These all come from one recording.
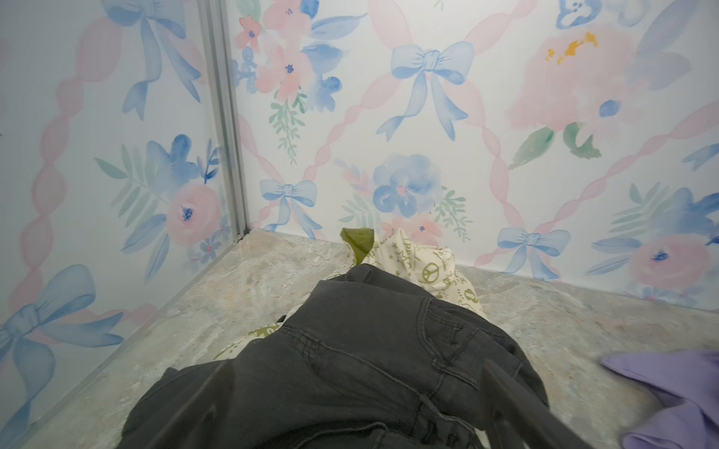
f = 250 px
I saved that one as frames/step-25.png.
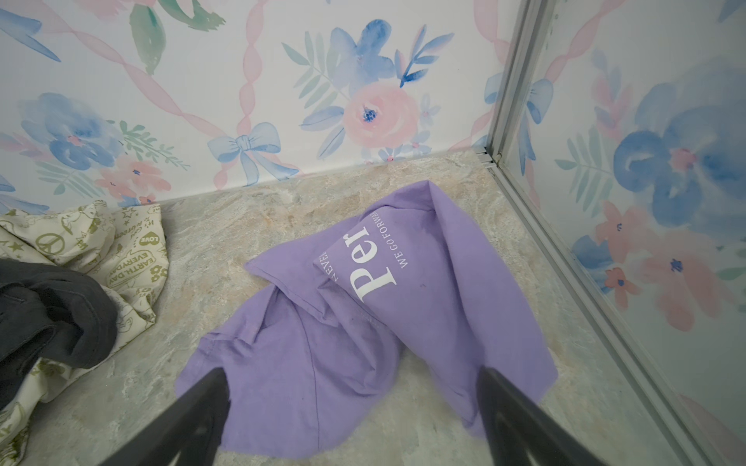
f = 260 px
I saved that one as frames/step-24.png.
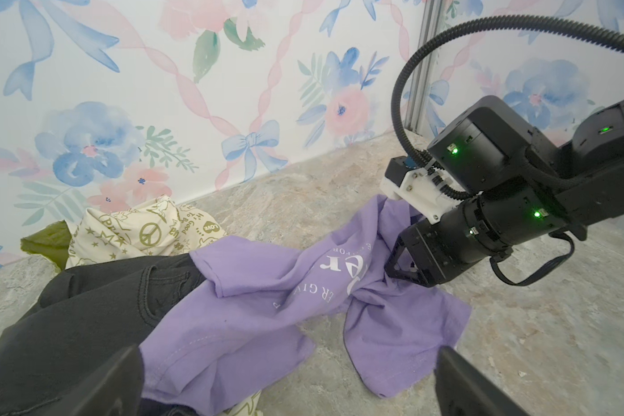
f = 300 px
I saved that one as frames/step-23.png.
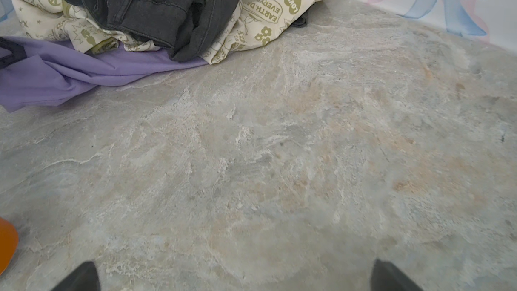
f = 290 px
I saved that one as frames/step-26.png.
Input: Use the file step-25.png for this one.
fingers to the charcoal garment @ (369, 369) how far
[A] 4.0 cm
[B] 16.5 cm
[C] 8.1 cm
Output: [B] 16.5 cm
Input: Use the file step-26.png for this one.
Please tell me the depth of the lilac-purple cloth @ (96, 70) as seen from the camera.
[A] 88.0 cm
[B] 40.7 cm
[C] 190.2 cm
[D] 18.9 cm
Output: [B] 40.7 cm
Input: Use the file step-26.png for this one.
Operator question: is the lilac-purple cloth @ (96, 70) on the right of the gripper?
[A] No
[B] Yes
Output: [A] No
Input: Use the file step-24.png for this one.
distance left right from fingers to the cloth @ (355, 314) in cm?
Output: 0.5 cm right.
